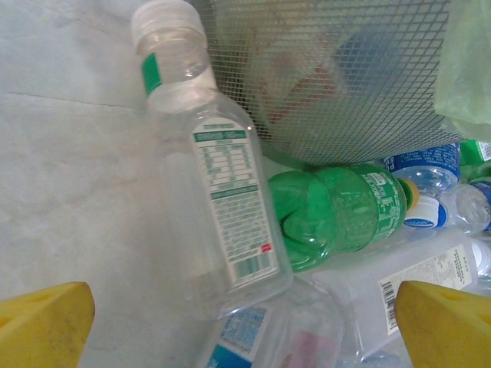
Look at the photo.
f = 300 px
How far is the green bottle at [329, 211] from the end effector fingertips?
10.5 centimetres

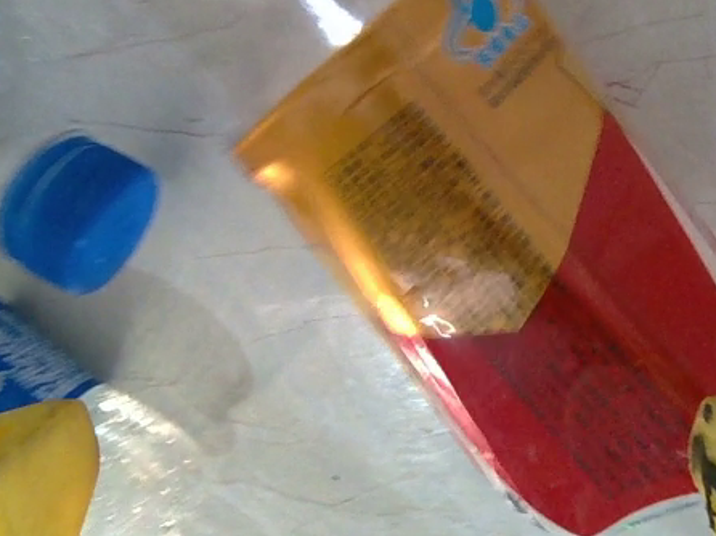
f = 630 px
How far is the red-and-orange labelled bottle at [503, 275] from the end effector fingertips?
2.8 centimetres

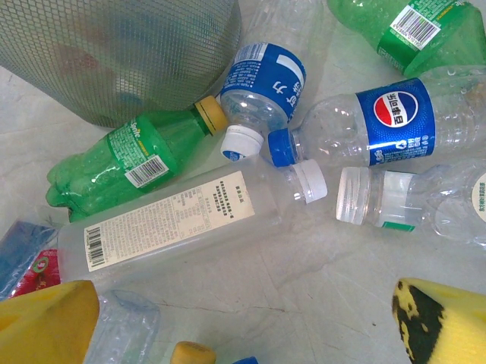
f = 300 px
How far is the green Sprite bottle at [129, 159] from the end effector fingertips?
17.3 centimetres

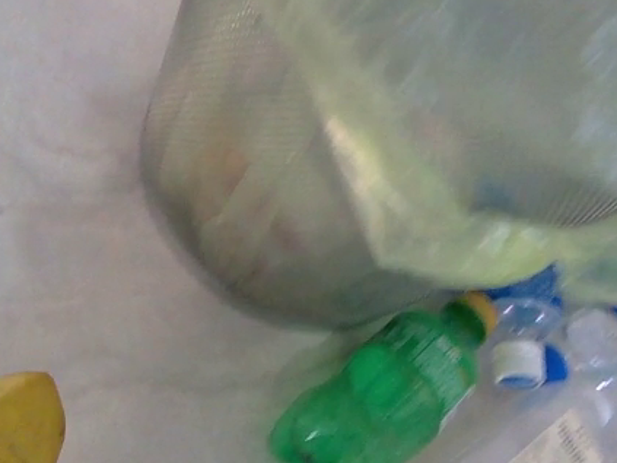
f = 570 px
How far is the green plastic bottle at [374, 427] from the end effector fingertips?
19.3 centimetres

